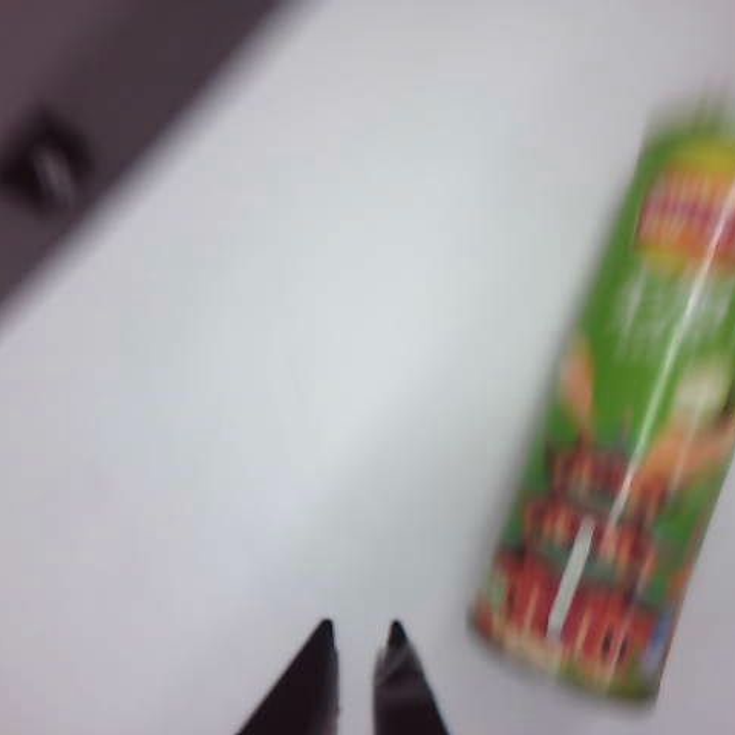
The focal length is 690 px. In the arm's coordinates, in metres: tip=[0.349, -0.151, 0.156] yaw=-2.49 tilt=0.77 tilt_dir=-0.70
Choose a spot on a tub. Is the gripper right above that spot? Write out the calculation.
Tub: pixel (659, 398)
Where the gripper would land: (489, 585)
Error right in the picture ≈ 0.057 m
Error up in the picture ≈ 0.062 m
Picture right, in the arm's axes = (cos(yaw), sin(yaw)) = (cos(-2.49), sin(-2.49)) = (-0.795, -0.606)
Picture up, in the arm's axes = (-sin(yaw), cos(yaw)) = (0.606, -0.795)
Move = error right × picture right + error up × picture up = 0.057 × (-0.795, -0.606) + 0.062 × (0.606, -0.795) = (-0.008, -0.084) m
Target = tip + move = (0.349, -0.151) + (-0.008, -0.084) = (0.341, -0.235) m
Length of the move = √((-0.008)² + (-0.084)²) = 0.084 m
Lined up (within 0.02 m)? 0.084 ≥ 0.02, so no
